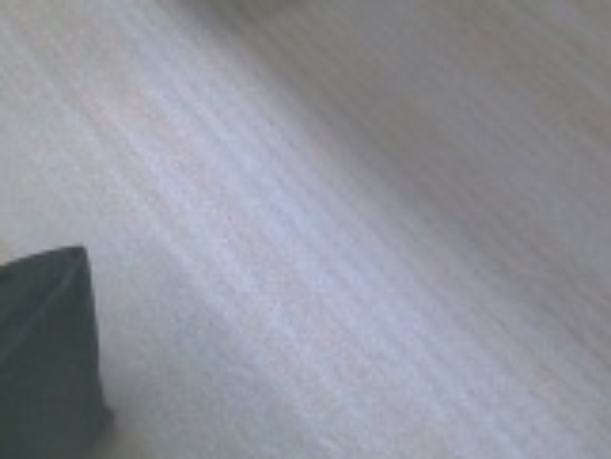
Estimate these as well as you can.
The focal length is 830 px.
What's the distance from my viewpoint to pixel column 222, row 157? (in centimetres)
15.8

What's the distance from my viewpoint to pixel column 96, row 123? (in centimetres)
16.5

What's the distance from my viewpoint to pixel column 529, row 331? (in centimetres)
13.4

